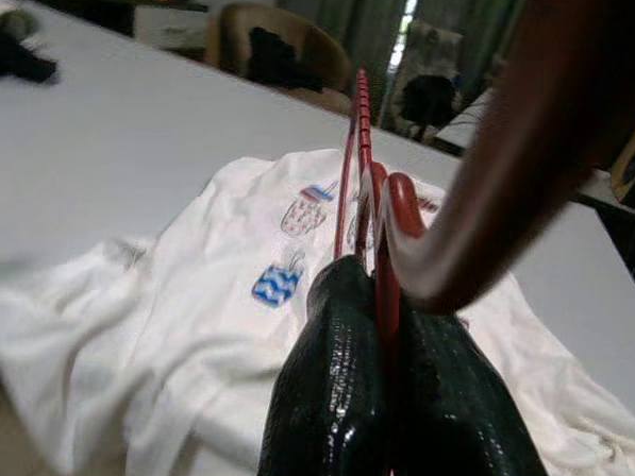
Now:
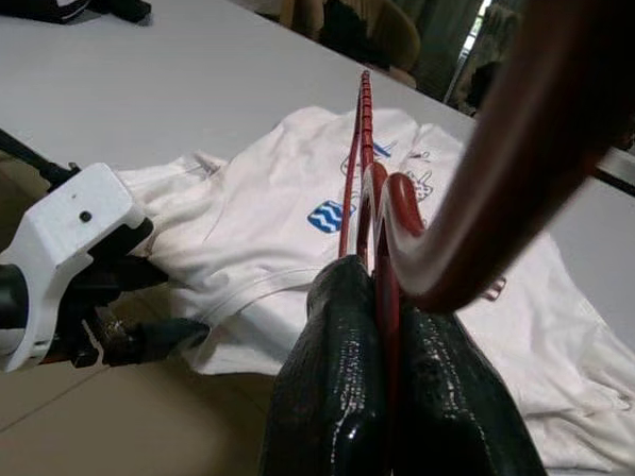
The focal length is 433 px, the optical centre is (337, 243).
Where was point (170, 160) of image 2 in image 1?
[86, 250]
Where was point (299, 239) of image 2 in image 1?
[244, 320]
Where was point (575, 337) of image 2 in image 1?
[548, 380]
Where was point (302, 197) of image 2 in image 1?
[243, 267]
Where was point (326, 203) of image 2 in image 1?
[269, 270]
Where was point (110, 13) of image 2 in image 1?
[11, 74]
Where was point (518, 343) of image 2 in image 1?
hidden
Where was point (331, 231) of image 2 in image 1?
[279, 303]
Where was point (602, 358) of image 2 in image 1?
[577, 400]
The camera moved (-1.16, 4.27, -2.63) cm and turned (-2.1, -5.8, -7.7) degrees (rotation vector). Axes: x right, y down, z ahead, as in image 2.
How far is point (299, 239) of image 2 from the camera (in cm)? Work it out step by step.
In image 1: (244, 320)
Lens distortion: small
Without the rotation = (244, 320) rotated by (2.1, 5.8, 7.7) degrees = (281, 293)
Shift in y = 293 - 239 = 54 px
Pixels from centre = 293 - 243 = 50 px
Depth = (focal length * move down - pixels from centre * move ahead) / shift = (433 * 4.27 - 50 * (-2.63)) / 54 = (1848.91 - (-131.5)) / 54 = 1980.41 / 54 = 36.7 cm
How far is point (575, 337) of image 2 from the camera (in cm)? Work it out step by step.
In image 1: (548, 380)
Lens distortion: small
Without the rotation = (548, 380) rotated by (2.1, 5.8, 7.7) degrees = (581, 401)
Shift in y = 401 - 337 = 64 px
Pixels from centre = 401 - 243 = 158 px
Depth = (focal length * move down - pixels from centre * move ahead) / shift = (433 * 4.27 - 158 * (-2.63)) / 64 = (1848.91 - (-415.54)) / 64 = 2264.45 / 64 = 35.4 cm
